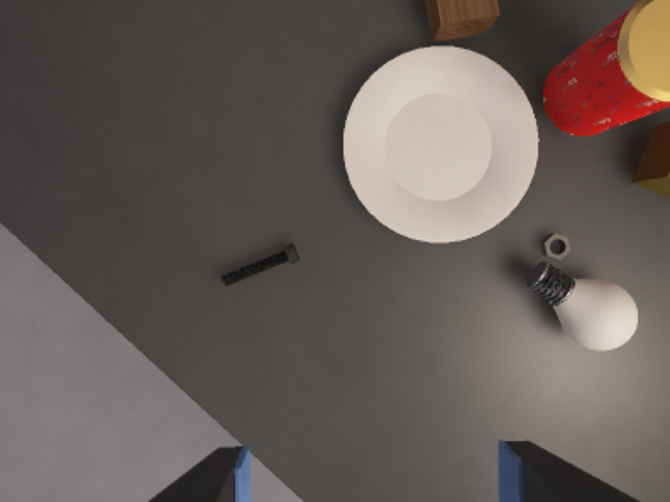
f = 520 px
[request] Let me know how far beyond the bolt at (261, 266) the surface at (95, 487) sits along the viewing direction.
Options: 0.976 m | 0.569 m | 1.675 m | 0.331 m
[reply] 0.976 m
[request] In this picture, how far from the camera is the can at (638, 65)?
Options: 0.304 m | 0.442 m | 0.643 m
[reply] 0.304 m
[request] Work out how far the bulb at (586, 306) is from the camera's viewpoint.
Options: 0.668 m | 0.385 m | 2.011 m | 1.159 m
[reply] 0.385 m
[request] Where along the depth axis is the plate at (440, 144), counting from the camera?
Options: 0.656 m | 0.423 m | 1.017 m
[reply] 0.423 m
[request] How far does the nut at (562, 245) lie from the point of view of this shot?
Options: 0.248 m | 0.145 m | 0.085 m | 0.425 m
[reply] 0.425 m
